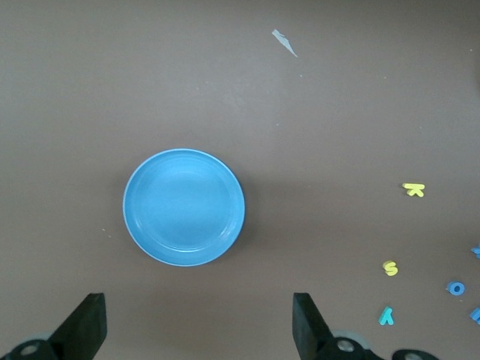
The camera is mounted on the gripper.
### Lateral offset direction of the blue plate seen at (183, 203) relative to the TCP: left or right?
Left.

